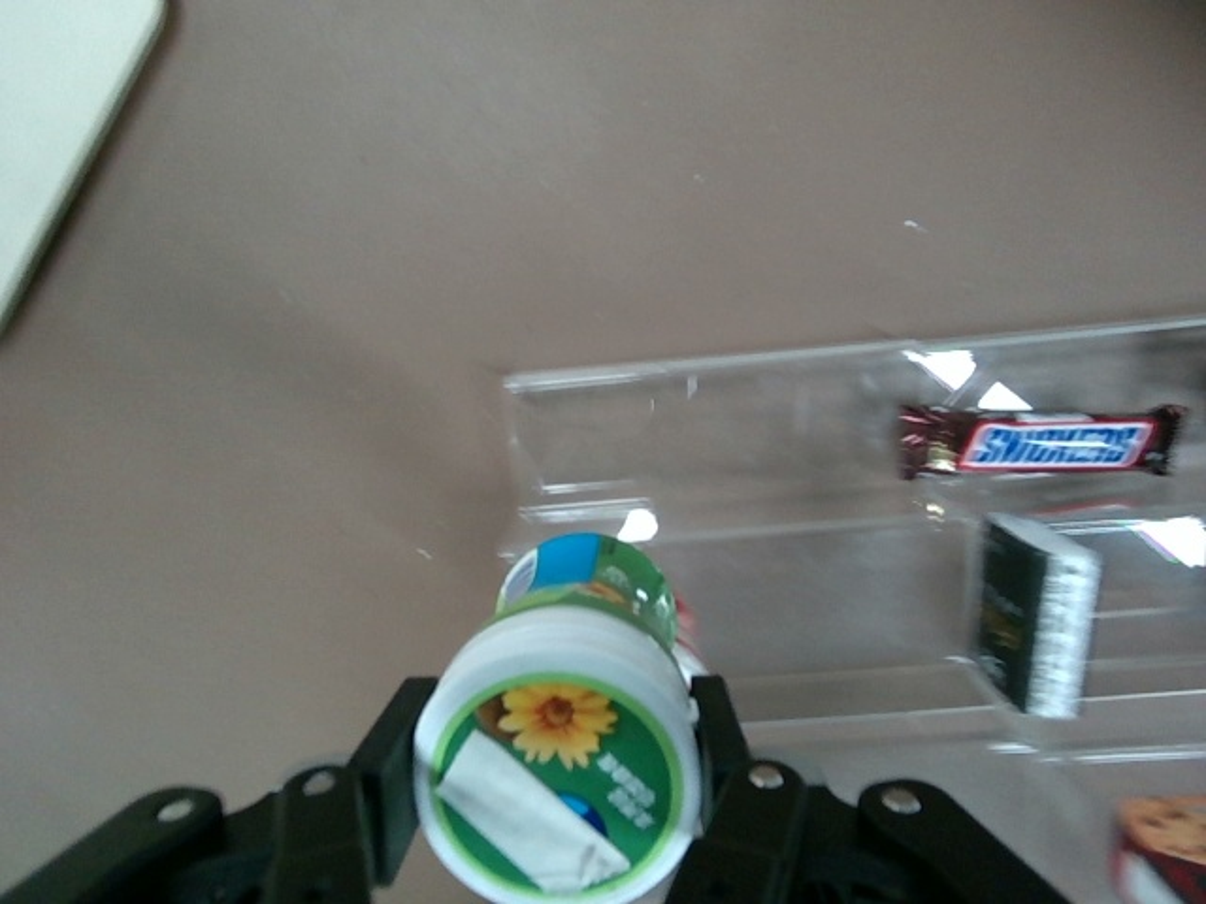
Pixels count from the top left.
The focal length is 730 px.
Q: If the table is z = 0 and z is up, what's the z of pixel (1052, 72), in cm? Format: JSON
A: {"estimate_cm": 0.0}
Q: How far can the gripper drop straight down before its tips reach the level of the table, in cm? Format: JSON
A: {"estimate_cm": 28.8}
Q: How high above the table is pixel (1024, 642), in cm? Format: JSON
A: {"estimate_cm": 13.9}
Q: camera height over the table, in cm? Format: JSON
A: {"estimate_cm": 43.1}
